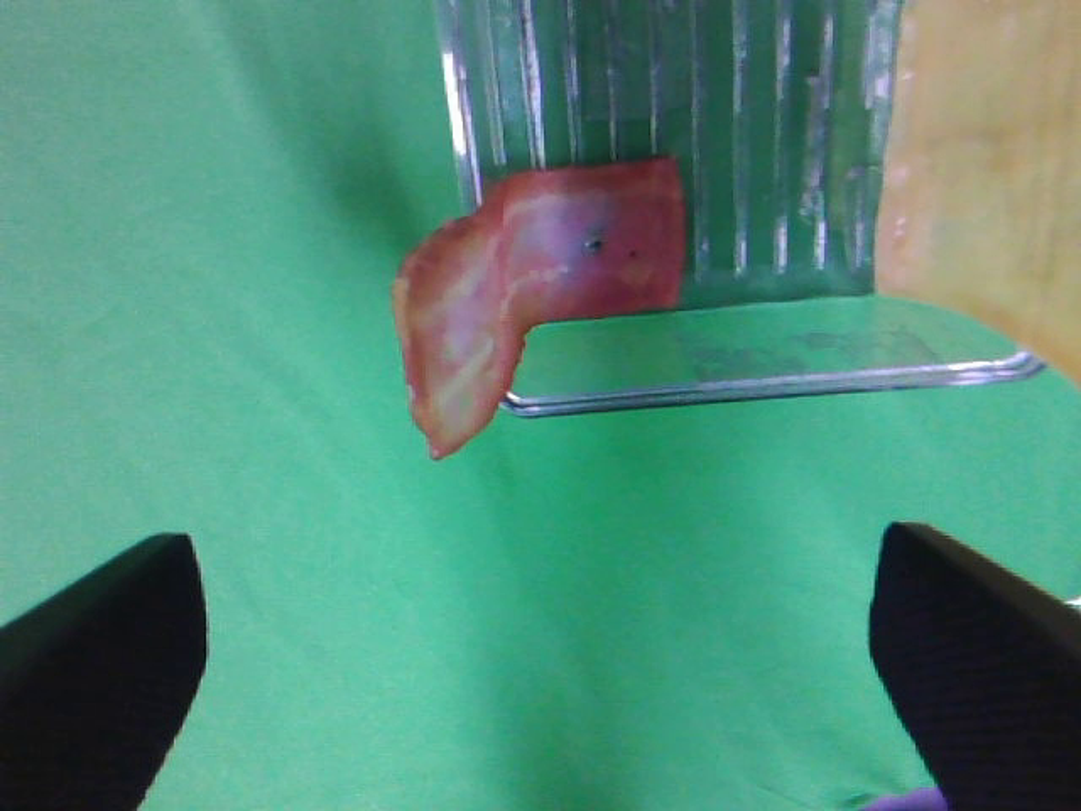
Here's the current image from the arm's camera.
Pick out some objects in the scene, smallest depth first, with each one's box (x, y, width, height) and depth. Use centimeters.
- beige wooden board: [877, 0, 204, 382], 20.3 cm
- clear plastic tray: [436, 0, 606, 416], 21.9 cm
- red meat slice: [394, 159, 292, 299], 22.6 cm

